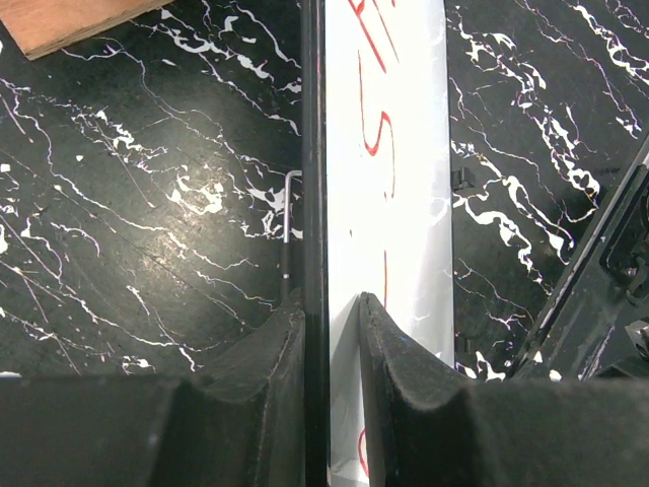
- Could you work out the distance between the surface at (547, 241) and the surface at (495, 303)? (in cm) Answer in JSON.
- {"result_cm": 8.8}
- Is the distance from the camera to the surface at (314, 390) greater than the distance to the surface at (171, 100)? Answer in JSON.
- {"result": false}
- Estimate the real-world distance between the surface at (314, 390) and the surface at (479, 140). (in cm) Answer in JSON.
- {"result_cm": 37.2}
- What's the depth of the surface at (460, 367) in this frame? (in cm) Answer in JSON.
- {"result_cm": 40.5}
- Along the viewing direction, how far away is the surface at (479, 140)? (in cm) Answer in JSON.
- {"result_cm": 42.3}
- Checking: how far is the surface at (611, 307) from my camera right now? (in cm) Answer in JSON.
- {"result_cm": 45.3}
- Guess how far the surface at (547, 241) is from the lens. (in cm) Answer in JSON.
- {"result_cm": 43.7}
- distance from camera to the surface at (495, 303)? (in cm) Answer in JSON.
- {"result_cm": 41.8}
